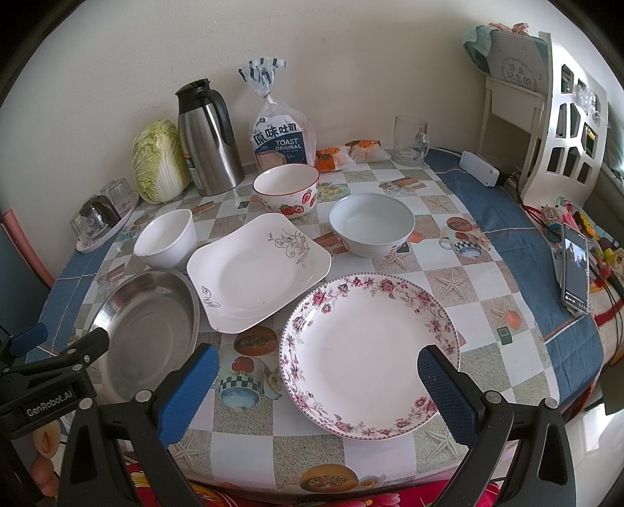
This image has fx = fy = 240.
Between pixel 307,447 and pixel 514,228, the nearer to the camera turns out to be pixel 307,447.
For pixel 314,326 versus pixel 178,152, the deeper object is pixel 178,152.
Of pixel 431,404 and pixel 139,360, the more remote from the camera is pixel 139,360.
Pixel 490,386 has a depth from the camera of 19.1 cm.
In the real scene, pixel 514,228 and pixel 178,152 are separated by 75.1 cm, point to point.
